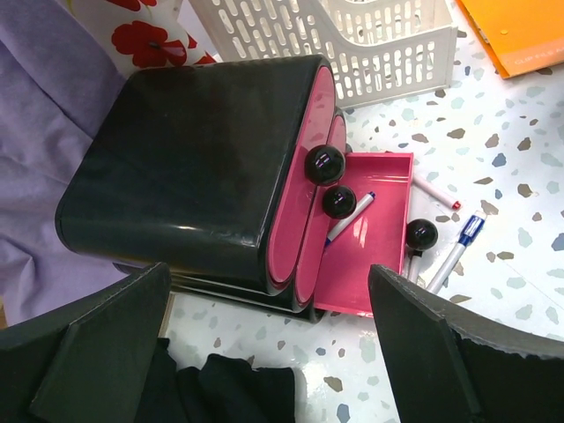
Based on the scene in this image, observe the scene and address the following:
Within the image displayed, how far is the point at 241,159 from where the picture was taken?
0.239m

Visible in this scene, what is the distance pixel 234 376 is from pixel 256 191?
0.174 meters

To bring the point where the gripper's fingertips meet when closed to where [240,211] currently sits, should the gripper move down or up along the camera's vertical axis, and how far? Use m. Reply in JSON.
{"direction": "up", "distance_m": 0.026}

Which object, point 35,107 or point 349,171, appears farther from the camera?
point 349,171

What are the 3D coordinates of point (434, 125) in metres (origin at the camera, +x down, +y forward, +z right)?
(-0.107, 0.414, 0.177)

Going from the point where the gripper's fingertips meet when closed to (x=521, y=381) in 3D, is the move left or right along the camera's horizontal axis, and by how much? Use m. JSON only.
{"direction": "right", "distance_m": 0.045}

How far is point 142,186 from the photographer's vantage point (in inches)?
10.11

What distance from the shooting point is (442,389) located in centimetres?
8.0

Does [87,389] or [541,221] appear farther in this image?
[541,221]

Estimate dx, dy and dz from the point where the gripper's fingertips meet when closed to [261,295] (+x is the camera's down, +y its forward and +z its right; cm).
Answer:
(4.1, 12.7, -1.3)

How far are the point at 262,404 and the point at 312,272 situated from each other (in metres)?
0.119

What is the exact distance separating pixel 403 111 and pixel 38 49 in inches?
14.92

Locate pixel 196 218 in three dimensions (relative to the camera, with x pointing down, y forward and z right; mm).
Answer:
(3, 229, -60)

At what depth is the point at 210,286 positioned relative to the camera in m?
0.283

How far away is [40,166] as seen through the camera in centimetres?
28.6

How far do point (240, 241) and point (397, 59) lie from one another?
31.2 centimetres

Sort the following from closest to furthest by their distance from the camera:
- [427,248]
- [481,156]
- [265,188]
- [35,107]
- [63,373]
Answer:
[63,373], [265,188], [35,107], [427,248], [481,156]

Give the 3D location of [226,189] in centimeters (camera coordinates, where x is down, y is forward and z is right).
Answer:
(-1.7, 23.1, -4.1)

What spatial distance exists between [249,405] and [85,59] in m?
0.306

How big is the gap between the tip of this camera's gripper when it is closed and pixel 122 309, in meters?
0.061

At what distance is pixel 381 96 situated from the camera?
0.447 m

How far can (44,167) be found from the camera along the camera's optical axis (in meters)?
0.287

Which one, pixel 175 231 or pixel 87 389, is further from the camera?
pixel 175 231

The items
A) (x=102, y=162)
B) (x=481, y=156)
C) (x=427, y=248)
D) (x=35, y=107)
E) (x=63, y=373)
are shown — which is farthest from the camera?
(x=481, y=156)

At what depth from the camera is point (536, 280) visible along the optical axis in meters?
0.308

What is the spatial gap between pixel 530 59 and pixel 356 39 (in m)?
0.209

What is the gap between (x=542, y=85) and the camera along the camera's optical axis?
392 mm
